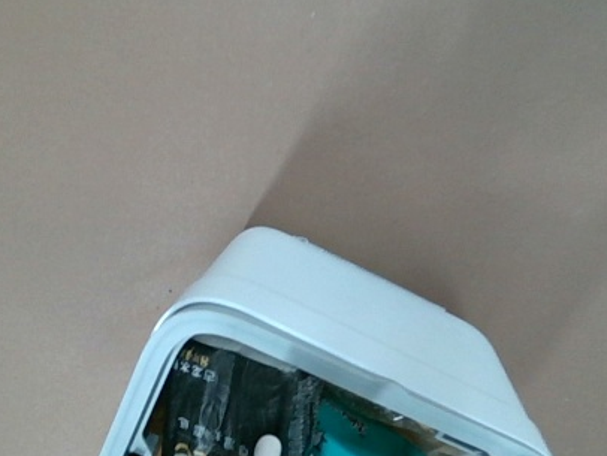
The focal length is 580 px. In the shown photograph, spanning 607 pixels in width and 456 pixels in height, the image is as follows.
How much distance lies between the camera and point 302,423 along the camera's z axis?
0.620ft

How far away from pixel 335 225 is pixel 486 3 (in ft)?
0.379

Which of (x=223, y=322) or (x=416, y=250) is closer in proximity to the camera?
(x=223, y=322)

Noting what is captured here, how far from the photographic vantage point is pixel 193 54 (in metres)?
0.268

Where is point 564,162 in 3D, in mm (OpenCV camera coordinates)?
(118, -29, 264)

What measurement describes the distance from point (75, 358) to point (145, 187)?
0.349ft

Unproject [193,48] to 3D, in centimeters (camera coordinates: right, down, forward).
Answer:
(-4.9, -8.0, 26.7)

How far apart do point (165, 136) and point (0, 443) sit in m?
0.212

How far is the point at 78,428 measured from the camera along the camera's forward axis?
32.4 cm

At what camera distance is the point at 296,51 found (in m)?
0.263

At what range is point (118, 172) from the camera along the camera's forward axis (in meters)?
0.284

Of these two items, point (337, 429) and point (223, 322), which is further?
point (337, 429)

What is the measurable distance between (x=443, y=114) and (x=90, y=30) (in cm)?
16.4

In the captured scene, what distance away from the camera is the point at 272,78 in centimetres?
26.7

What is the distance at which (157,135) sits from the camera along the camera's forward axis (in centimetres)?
27.8

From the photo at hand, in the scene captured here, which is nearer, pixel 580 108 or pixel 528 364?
pixel 580 108

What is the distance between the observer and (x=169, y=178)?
0.928ft

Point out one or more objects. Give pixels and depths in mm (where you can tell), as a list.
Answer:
- black wrapper (198, 428): 197 mm
- beige rubber band (266, 450)
